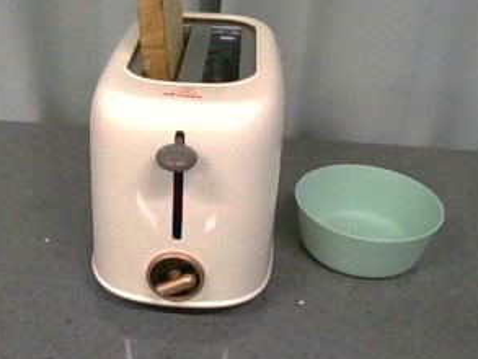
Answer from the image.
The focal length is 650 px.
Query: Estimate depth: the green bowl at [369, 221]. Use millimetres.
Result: It's 584 mm away.
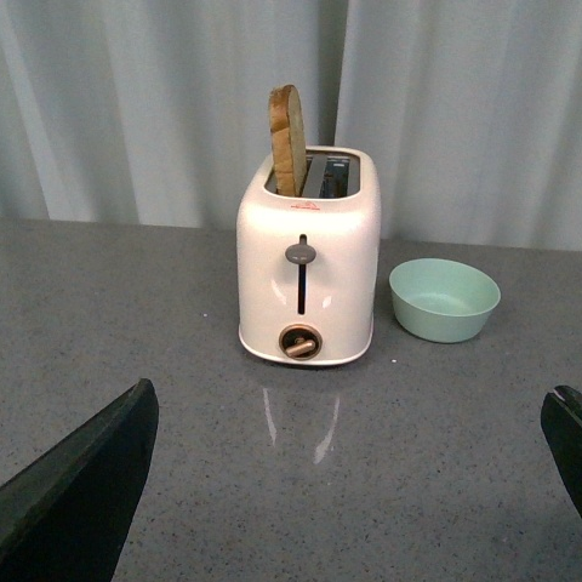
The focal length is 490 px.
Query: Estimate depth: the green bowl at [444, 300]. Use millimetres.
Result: It's 587 mm away.
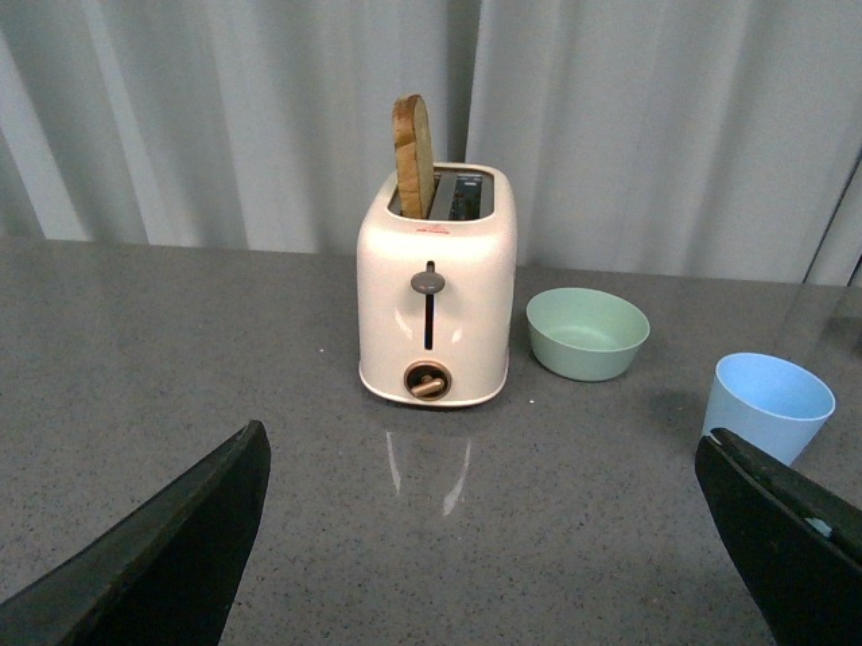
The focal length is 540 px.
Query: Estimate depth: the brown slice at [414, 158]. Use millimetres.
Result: It's 432 mm away.
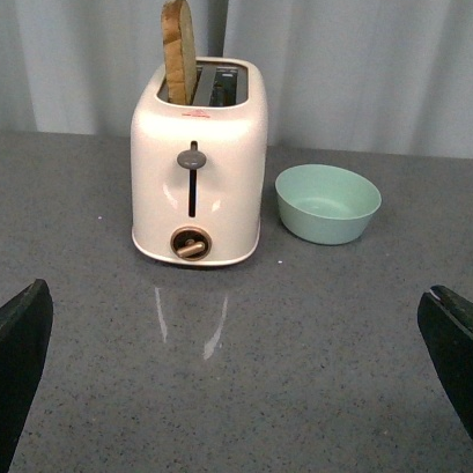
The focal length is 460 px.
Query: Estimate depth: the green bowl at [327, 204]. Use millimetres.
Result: It's 586 mm away.
